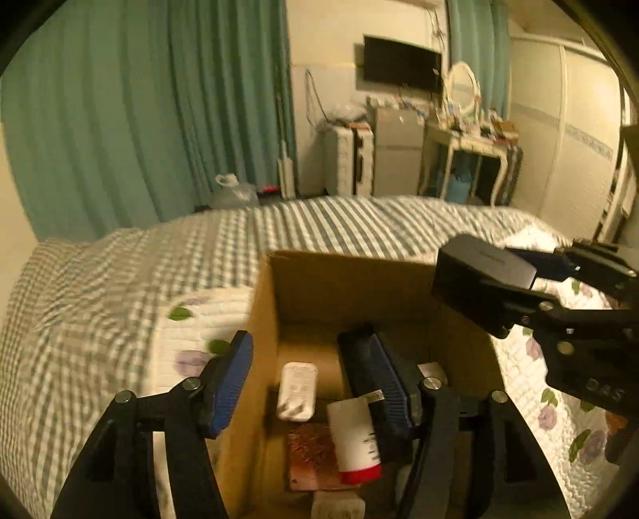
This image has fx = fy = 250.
I'd like to know which is nearer the camera: the spot at (287, 455) or the spot at (403, 392).
The spot at (403, 392)

I'd like to know which is nearer the camera: the spot at (362, 159) or the spot at (431, 171).
The spot at (362, 159)

I'd like to know which is nearer the camera: the spot at (403, 145) or the spot at (292, 190).
The spot at (403, 145)

How far does the spot at (480, 212) lie from the point of view of this shot? (Unit: m)
About 0.47 m

Calculate the distance from the spot at (287, 455) to the spot at (480, 212). (Unit: m)
About 0.61 m

